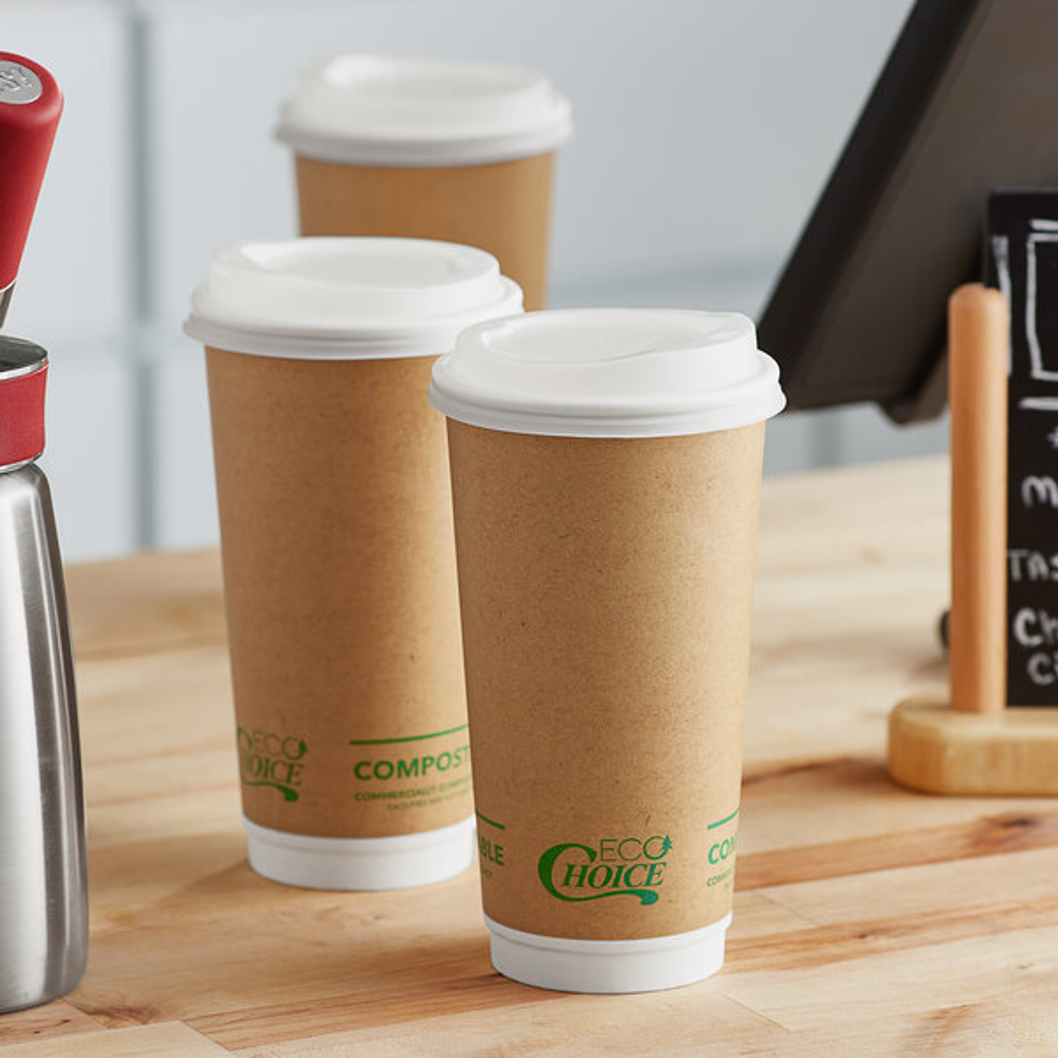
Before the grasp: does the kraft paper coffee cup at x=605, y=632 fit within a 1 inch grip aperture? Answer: no
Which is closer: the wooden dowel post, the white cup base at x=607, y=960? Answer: white cup base
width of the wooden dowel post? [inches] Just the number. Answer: 0.7
